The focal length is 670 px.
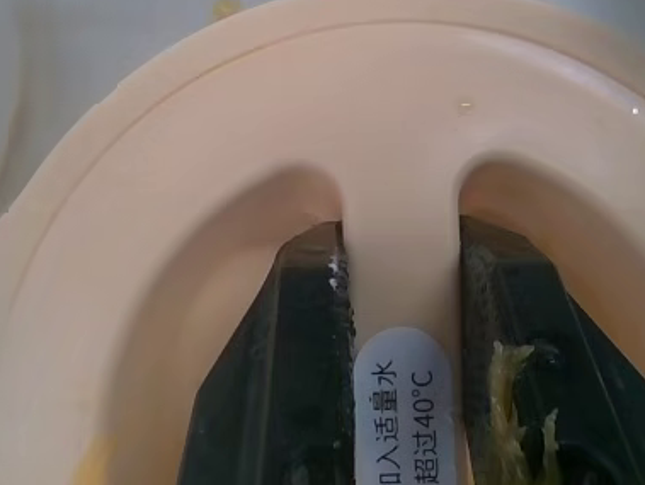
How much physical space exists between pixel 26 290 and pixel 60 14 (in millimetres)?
119

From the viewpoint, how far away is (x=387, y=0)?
0.101 metres

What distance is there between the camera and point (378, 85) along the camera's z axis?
0.322 feet

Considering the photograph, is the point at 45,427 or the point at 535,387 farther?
the point at 45,427

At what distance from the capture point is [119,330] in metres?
0.096

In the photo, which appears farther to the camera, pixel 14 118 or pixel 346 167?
pixel 14 118

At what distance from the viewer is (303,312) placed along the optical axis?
7.5 centimetres

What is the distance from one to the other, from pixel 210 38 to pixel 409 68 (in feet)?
0.102

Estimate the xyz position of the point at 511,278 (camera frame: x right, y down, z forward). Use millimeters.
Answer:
(22, 4, 79)

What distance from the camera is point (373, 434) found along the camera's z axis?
85mm

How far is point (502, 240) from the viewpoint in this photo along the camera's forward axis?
0.091 m

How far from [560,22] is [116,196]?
0.072 metres

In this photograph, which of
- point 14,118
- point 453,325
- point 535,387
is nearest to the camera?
point 535,387

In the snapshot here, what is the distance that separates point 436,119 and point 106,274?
0.053m

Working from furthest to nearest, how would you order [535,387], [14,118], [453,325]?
[14,118] → [453,325] → [535,387]

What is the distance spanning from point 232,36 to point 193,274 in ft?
0.122

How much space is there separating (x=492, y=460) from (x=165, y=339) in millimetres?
52

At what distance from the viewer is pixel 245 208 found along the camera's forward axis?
0.100 meters

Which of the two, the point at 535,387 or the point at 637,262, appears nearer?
the point at 535,387

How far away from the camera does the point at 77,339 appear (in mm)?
95

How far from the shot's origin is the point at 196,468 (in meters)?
0.064

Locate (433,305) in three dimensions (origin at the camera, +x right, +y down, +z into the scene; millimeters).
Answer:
(15, 8, 90)

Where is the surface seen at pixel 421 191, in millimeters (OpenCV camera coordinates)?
(14, -7, 94)
